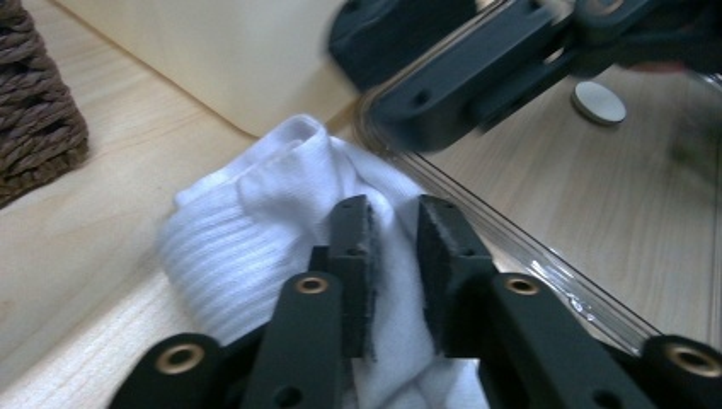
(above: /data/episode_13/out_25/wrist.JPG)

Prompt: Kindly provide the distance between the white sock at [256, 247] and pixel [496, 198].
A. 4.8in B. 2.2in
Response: A

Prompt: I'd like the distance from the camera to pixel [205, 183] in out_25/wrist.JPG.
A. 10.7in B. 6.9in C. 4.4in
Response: C

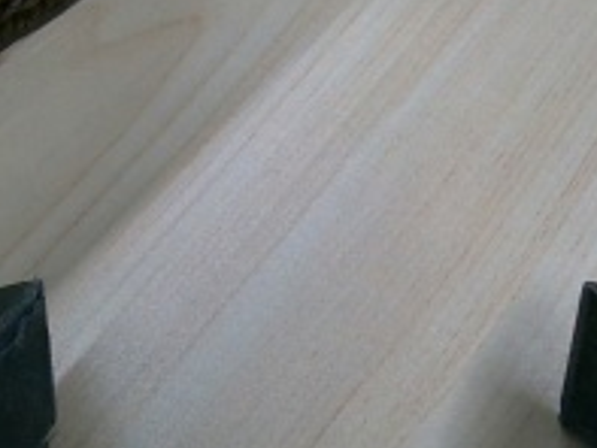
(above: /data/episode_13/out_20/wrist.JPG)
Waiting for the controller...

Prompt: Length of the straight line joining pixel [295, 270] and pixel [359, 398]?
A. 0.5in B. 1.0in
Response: B

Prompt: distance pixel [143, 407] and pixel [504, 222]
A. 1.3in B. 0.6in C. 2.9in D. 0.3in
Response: C

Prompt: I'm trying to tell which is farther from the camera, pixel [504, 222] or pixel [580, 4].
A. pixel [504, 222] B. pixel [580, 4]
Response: B

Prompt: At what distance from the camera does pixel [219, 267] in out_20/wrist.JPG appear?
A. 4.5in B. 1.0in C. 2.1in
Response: A

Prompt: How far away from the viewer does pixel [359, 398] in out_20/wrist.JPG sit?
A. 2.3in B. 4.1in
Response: B

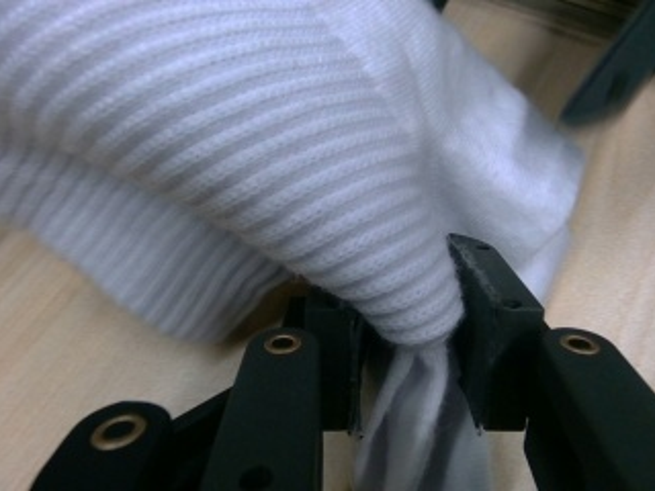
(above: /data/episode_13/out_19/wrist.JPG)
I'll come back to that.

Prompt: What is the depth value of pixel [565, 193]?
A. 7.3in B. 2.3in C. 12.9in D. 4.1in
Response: D

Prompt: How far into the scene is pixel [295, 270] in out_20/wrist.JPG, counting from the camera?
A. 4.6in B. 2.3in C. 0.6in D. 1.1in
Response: A

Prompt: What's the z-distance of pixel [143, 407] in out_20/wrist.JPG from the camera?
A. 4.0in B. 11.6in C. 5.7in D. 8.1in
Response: A

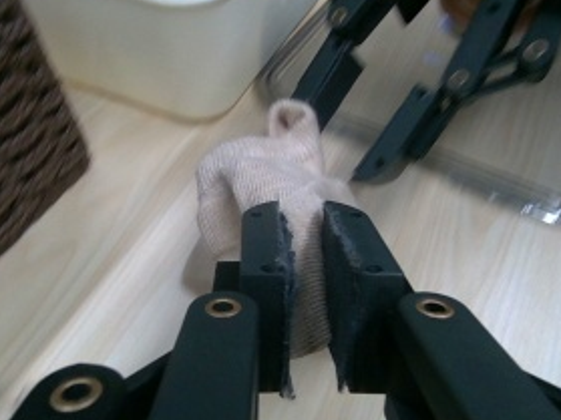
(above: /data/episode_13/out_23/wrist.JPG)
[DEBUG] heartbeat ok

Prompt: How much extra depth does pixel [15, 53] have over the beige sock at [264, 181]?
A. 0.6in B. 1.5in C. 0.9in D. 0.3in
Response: B

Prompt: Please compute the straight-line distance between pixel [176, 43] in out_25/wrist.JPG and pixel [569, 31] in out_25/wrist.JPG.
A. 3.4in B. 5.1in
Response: B

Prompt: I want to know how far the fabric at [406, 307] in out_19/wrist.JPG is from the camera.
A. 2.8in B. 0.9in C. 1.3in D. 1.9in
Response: A

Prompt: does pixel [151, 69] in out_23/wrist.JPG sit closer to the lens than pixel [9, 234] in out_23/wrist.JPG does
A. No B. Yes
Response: A

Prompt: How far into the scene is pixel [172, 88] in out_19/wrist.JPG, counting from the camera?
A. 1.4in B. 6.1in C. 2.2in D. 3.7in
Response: C

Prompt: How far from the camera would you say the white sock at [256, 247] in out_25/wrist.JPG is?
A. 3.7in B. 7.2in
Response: A

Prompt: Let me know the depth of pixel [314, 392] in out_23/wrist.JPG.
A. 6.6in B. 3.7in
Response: A

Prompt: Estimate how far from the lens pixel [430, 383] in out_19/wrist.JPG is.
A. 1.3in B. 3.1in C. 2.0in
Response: B

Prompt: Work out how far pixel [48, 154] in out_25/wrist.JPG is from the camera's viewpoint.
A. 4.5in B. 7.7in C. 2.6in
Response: A

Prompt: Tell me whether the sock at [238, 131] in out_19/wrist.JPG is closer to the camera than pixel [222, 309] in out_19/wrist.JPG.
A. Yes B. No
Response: A

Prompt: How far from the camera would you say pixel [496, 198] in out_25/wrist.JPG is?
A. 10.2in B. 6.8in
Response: B

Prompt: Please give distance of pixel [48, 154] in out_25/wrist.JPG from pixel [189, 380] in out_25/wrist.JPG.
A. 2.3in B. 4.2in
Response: B

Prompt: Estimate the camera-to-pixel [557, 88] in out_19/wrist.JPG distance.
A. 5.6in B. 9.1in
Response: A

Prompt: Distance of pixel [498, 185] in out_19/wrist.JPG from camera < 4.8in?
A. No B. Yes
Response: B

